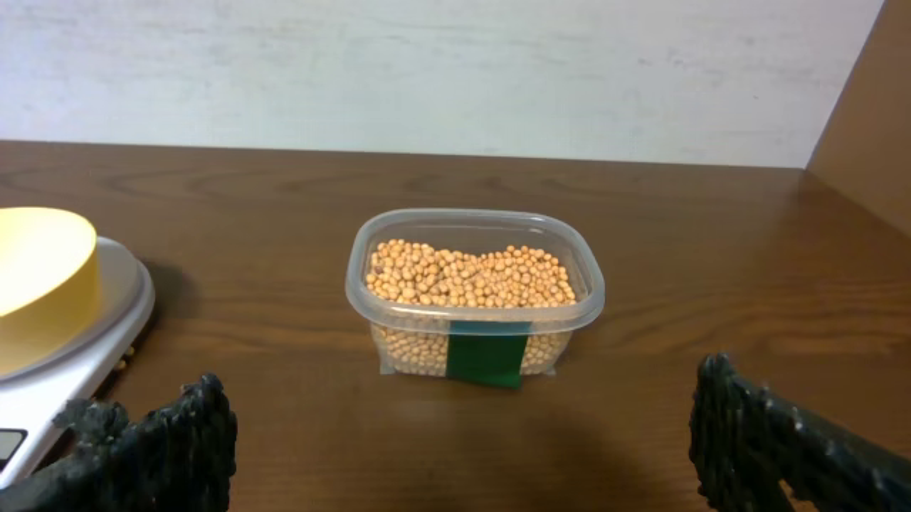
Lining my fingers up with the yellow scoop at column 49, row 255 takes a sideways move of 10 inches left.
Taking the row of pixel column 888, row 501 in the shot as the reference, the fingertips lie above it.
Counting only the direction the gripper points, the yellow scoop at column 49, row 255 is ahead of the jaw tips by 7 inches.
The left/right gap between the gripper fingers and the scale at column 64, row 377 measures 9 inches left.
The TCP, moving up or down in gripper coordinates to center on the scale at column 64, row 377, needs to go 4 inches down.
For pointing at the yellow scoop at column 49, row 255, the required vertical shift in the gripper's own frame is down.
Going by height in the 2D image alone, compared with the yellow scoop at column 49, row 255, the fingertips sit lower.
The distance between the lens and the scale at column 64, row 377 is 10 inches.
